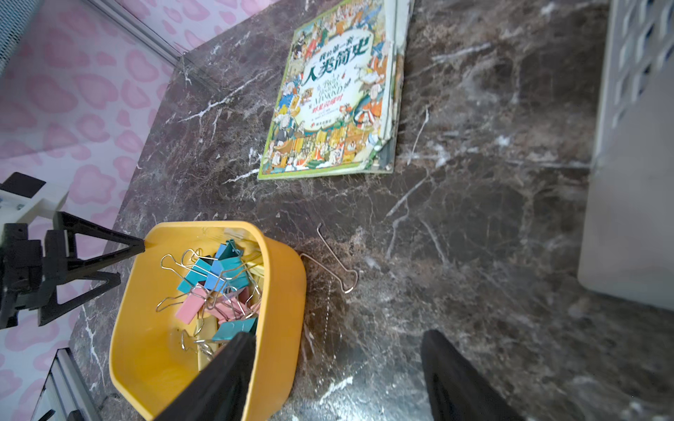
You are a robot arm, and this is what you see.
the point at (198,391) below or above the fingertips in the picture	below
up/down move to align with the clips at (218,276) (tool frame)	down 9.4 cm
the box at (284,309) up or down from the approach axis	down
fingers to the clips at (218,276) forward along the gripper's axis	14.5 cm
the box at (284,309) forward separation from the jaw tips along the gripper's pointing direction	7.3 cm
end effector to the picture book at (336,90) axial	24.3 cm
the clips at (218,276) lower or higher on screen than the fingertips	higher
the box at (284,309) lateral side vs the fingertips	left
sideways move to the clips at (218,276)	left 13.3 cm
